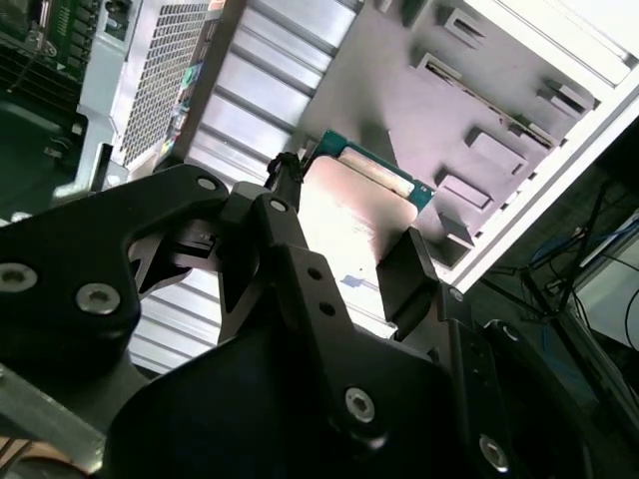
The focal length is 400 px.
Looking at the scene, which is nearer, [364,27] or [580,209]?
[364,27]

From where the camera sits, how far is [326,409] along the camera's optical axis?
0.062m

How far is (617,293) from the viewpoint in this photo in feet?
4.375

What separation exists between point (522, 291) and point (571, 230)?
0.269m

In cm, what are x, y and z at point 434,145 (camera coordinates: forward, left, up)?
(37.4, -11.0, 8.6)

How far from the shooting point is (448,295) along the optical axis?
0.393 feet

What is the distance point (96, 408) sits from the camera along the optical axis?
0.060 meters

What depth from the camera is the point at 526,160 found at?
14.48 inches

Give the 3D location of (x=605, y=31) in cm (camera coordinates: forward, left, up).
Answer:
(32.2, -23.6, 16.9)

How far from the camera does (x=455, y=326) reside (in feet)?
0.333

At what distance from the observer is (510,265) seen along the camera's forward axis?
1446 mm

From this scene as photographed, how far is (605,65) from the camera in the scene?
335mm

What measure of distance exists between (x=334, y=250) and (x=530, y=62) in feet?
0.961

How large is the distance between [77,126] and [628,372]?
213.4 centimetres

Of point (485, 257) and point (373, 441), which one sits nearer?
point (373, 441)

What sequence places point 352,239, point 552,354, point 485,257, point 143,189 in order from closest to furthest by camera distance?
point 143,189, point 352,239, point 485,257, point 552,354

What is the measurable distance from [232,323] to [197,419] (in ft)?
0.144

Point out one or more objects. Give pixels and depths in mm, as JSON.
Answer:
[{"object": "cpu", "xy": [351, 214], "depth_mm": 144}]
